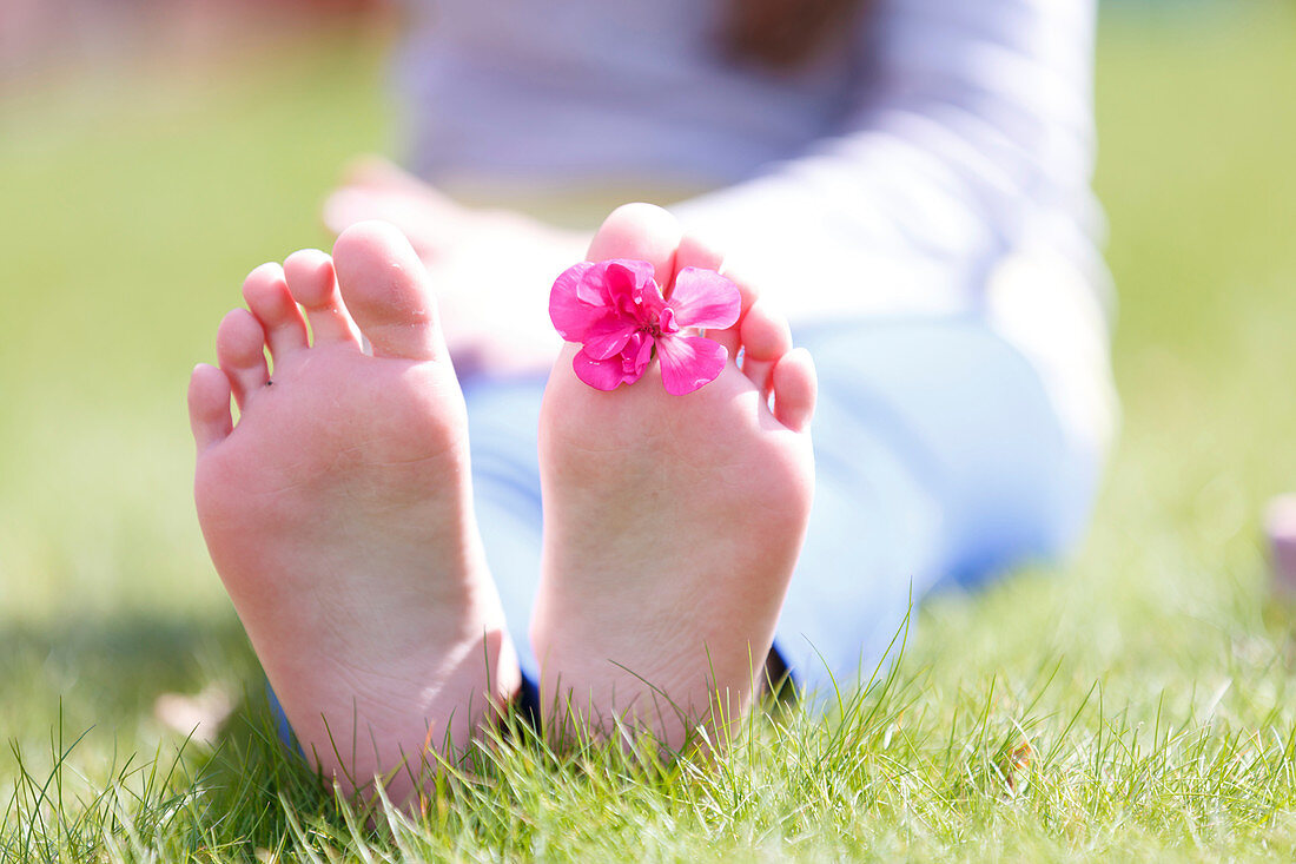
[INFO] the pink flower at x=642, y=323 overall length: 7.0 cm
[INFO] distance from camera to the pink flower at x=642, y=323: 69.6 cm
